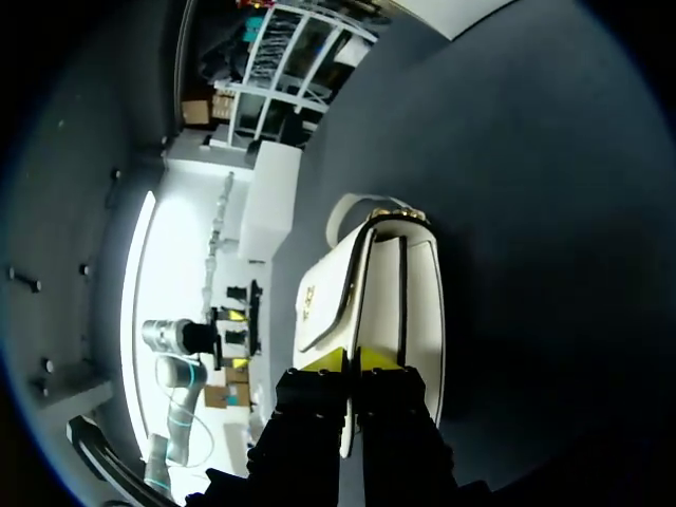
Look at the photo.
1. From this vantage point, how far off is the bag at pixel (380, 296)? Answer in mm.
The bag at pixel (380, 296) sits about 130 millimetres away.
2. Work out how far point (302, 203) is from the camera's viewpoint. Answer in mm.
Somewhere near 546 millimetres.
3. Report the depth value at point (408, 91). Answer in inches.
The depth is 8.2 inches.
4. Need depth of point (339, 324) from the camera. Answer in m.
Its depth is about 0.130 metres.
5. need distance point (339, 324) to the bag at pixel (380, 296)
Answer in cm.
About 3.0 centimetres apart.
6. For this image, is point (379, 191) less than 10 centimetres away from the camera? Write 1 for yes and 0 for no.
0
